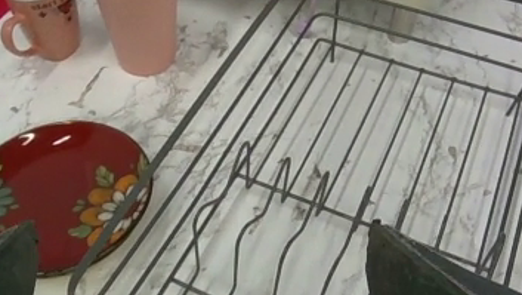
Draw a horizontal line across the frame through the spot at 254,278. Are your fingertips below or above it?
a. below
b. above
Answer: b
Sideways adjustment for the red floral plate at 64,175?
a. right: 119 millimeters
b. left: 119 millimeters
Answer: b
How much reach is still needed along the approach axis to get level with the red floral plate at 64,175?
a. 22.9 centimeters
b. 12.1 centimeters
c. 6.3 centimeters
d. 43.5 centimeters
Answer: a
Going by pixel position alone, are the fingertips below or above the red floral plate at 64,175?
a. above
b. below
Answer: b
